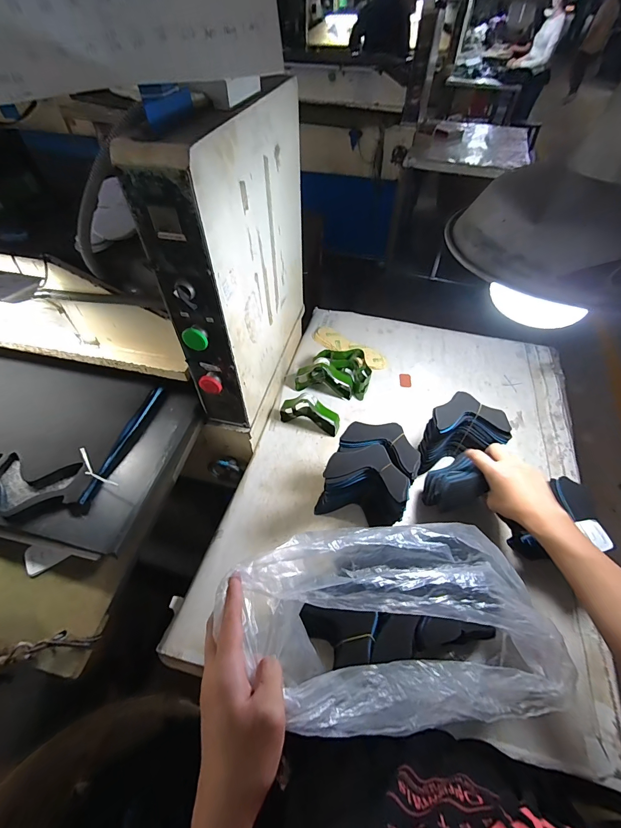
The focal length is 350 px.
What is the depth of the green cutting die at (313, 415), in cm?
82.3
